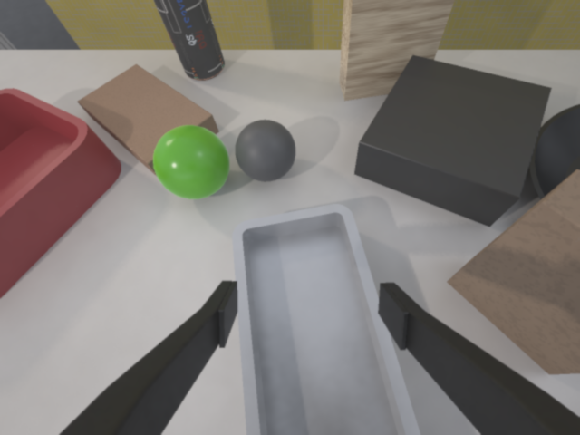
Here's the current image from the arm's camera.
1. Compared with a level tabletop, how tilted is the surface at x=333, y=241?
0 degrees
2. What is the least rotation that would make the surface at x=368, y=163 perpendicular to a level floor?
0 degrees
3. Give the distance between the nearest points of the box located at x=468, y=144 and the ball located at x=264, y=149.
5.5 centimetres
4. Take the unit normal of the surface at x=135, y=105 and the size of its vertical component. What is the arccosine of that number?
0 degrees
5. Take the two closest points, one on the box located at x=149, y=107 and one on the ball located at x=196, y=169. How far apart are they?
1.0 centimetres
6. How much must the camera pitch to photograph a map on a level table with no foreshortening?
29 degrees
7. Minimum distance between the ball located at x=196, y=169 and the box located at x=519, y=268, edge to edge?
20.2 centimetres
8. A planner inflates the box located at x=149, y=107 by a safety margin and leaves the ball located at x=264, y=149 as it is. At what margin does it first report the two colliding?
5.5 centimetres
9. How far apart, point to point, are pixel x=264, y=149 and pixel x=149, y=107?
16.7 centimetres
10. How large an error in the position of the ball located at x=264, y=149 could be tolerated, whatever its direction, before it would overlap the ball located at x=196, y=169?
0.6 centimetres
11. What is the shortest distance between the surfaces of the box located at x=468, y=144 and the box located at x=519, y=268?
3.7 centimetres
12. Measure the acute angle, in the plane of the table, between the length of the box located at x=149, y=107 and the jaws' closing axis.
42 degrees
